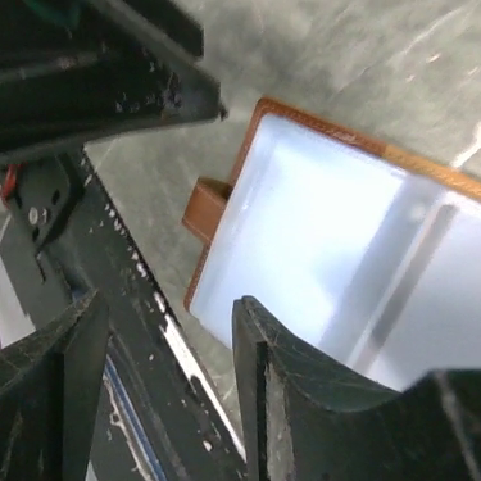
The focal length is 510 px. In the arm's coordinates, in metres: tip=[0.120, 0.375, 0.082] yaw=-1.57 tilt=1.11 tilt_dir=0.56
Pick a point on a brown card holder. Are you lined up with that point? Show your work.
Brown card holder: at (209, 195)
Where the gripper would land if lowered straight down: (291, 286)
Error right in the picture: about -0.041 m
Error up in the picture: about 0.036 m
Picture right, in the arm's axes = (cos(yaw), sin(yaw)) = (cos(-1.57), sin(-1.57)) = (0.001, -1.000)
Picture up, in the arm's axes = (-sin(yaw), cos(yaw)) = (1.000, 0.001)
Move = error right * picture right + error up * picture up = -0.041 * (0.001, -1.000) + 0.036 * (1.000, 0.001) = (0.036, 0.041) m
Goal = tip + move = (0.120, 0.375) + (0.036, 0.041) = (0.156, 0.416) m
Length of the move = sqrt(0.036^2 + 0.041^2) = 0.055 m
Lined up (within 0.02 m)? 0.055 >= 0.02, so no
